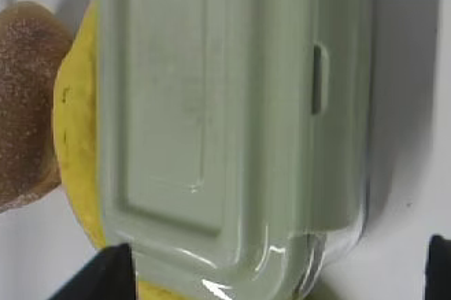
**How far ahead along the tool axis is the lunch box located at x=226, y=76 from the TCP? (Unit: mm) No need to be exact. Digits only.**
82

**Is the gripper going to be short of the bread located at x=7, y=125 even after moving 400 mm in the direction it points?**
Nope.

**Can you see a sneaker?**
Nope.

